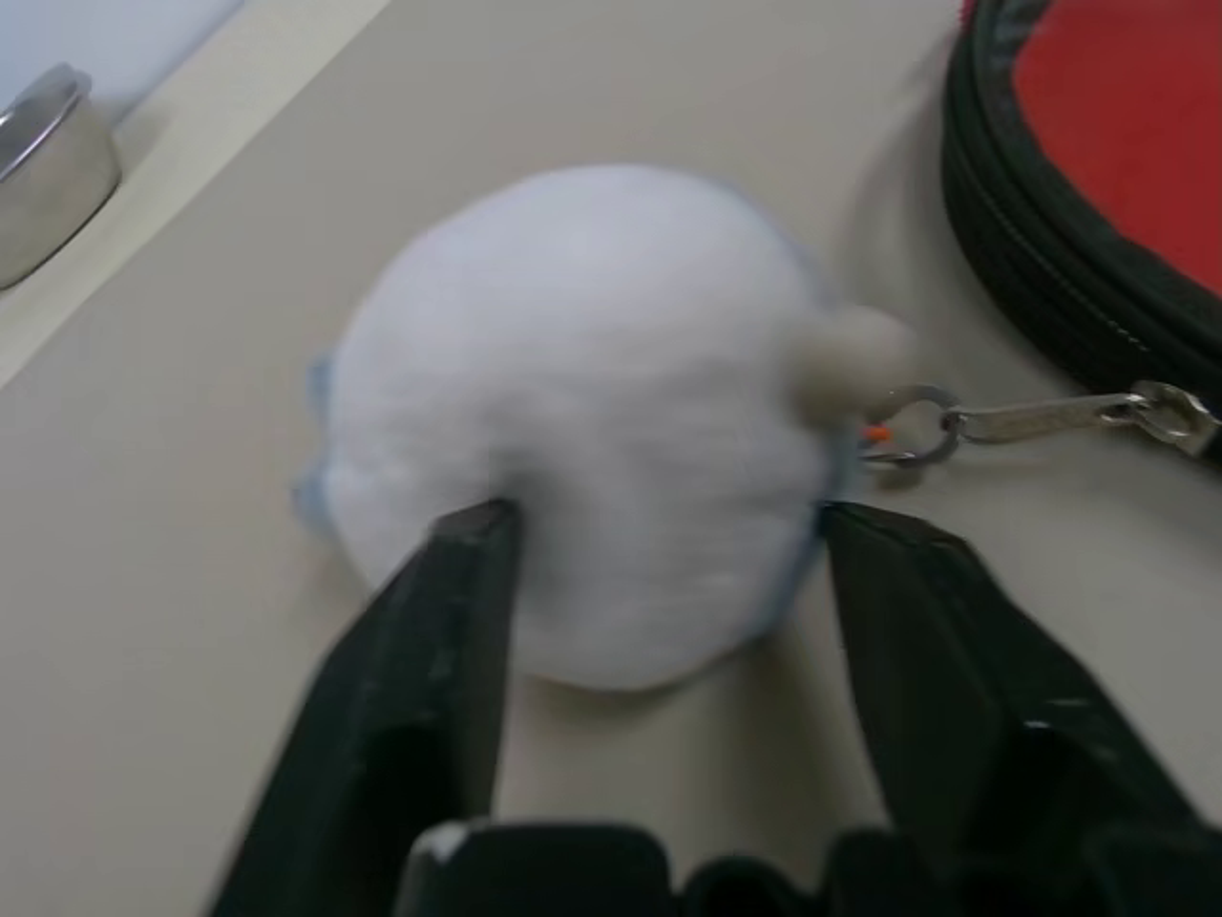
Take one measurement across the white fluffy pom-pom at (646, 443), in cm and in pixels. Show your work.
Actual size ≈ 7.7 cm
Opposite edges: (373, 290), (810, 535)
Apparent size = √((810 − 373)² + (535 − 290)²) = 501 px
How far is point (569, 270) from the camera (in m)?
0.101
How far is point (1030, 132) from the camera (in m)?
0.134
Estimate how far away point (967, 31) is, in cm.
15.5
